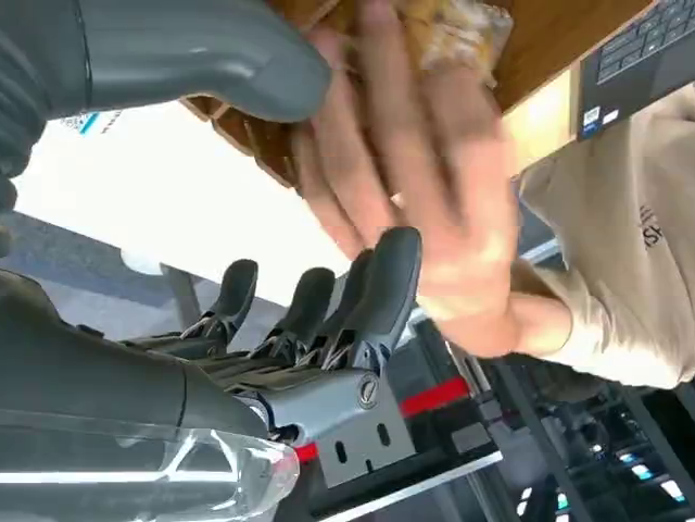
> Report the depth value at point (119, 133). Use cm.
29.1
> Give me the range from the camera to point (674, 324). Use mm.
617
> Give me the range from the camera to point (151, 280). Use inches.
73.0
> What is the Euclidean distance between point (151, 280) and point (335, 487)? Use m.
1.233
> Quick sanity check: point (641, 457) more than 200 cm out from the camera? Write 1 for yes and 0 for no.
1
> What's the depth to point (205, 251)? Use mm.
471
